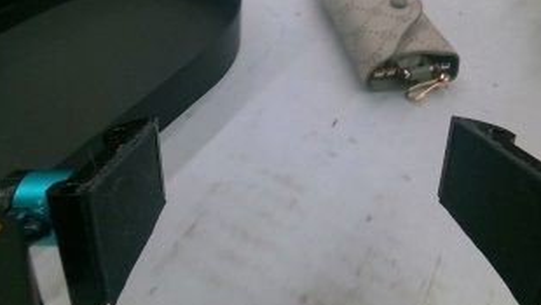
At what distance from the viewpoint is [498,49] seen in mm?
260

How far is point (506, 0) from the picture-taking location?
0.983 feet

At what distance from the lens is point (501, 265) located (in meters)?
0.08

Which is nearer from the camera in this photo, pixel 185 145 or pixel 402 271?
pixel 402 271

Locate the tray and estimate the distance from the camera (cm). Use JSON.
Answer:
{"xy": [74, 58], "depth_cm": 22.3}

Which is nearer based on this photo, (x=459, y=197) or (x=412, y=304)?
(x=459, y=197)

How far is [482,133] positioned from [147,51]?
19.8 cm

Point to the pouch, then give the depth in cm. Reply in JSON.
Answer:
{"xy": [386, 23], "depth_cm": 21.8}

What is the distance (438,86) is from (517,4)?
0.14 meters

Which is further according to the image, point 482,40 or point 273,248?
point 482,40

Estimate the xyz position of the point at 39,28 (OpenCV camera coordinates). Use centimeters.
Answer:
(-14.7, -7.9, 23.6)

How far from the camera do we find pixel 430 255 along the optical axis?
16.8 cm

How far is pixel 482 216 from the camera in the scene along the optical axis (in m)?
0.09

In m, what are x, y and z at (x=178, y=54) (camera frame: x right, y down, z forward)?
(-0.057, -0.060, 0.231)

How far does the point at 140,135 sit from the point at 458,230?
5.92 inches

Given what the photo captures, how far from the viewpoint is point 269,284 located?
0.15 metres

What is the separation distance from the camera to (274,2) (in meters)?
0.27

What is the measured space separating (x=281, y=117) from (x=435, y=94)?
97mm

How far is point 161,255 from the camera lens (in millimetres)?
158
